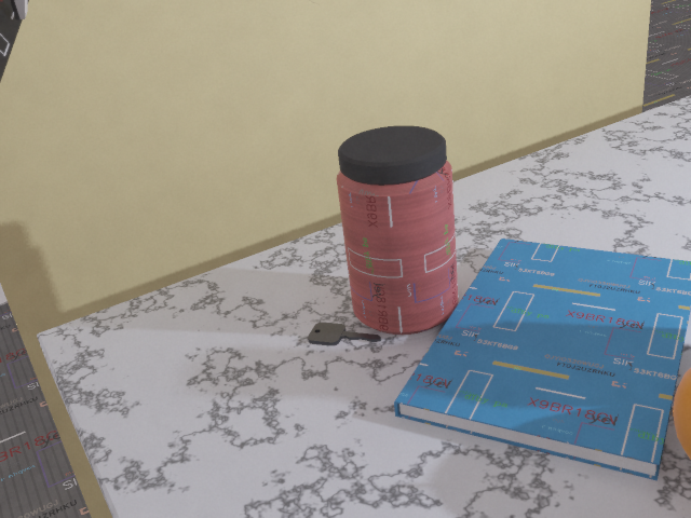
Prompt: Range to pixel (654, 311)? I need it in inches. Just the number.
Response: 19

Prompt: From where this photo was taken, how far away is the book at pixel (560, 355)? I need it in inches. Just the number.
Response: 18

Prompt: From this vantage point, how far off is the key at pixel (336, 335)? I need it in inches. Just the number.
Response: 20

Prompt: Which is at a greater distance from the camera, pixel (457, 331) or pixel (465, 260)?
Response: pixel (465, 260)

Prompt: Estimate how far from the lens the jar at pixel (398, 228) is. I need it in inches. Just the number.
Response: 18

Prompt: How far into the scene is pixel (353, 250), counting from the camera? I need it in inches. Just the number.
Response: 19

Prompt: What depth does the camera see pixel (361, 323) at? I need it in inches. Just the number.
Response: 21

